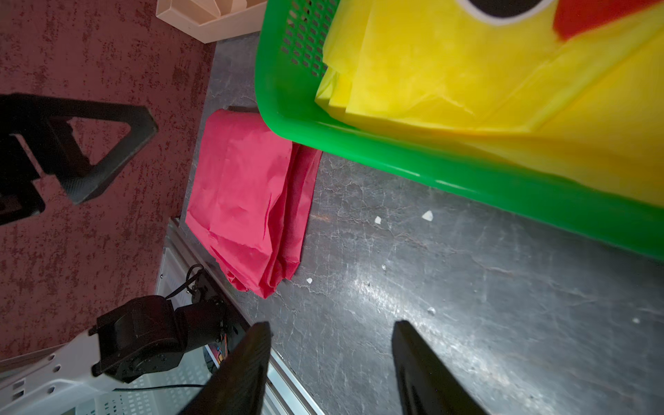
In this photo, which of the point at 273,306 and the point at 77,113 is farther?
the point at 273,306

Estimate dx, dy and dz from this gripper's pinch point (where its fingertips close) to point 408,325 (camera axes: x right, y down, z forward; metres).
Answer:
(0.031, -0.007, -0.005)

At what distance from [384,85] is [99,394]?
17.00 inches

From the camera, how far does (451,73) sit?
14.0cm

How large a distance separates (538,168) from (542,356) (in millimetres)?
136

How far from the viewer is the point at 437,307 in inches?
7.92

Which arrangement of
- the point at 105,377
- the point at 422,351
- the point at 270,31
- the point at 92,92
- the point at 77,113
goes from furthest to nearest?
the point at 92,92 → the point at 105,377 → the point at 270,31 → the point at 77,113 → the point at 422,351

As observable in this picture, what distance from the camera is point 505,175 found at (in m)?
0.103

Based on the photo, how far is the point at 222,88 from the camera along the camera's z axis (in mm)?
463

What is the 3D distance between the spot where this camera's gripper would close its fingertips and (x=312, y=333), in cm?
21.3

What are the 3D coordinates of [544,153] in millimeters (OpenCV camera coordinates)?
(103, -23, 110)

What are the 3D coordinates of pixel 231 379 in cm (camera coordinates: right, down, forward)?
(-2.7, 4.6, 6.6)

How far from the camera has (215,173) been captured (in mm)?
362

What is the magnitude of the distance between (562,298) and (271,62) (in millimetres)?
285

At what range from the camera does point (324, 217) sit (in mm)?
284

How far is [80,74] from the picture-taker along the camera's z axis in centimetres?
40.4

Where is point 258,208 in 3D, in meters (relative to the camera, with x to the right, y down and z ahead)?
(-0.089, 0.003, 0.298)

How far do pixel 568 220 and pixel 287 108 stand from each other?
0.200 metres

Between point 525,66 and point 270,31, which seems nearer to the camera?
point 525,66

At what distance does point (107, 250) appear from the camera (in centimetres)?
51.9

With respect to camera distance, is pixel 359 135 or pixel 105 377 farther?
pixel 105 377

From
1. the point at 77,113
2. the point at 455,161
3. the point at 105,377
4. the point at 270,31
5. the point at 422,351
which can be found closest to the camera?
the point at 422,351

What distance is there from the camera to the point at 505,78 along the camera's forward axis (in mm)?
124

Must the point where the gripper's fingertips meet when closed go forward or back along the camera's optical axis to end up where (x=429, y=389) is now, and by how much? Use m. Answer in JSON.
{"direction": "back", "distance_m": 0.032}

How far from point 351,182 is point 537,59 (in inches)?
6.80

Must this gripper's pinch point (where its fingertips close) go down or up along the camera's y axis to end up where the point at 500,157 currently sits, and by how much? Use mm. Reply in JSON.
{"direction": "up", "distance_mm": 73}

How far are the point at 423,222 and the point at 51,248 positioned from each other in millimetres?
672
